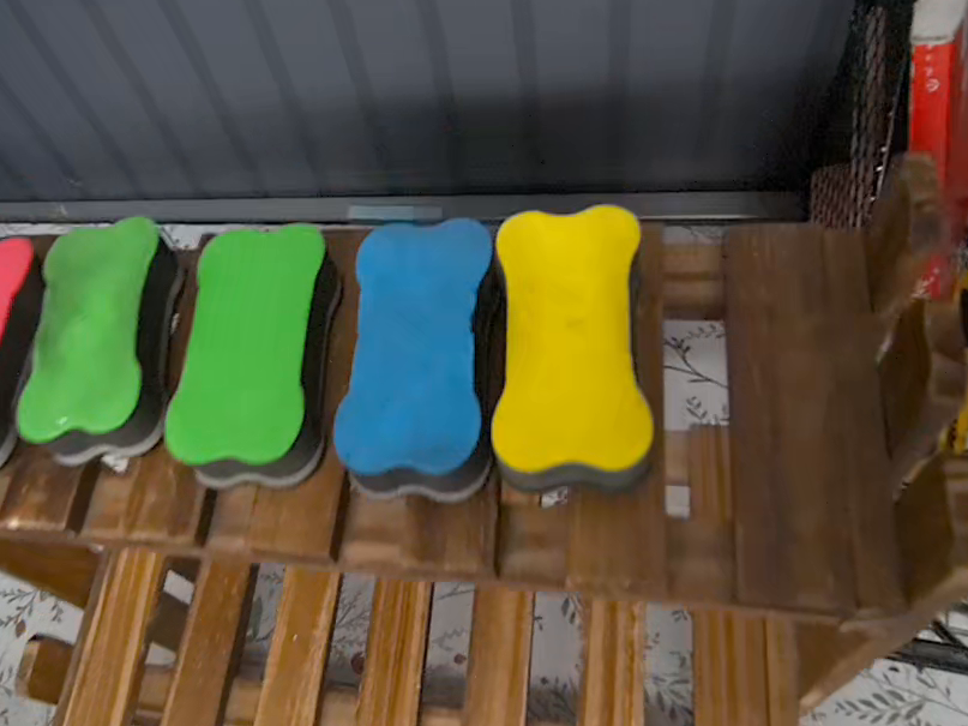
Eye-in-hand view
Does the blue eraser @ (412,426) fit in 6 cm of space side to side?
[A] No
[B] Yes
[B]
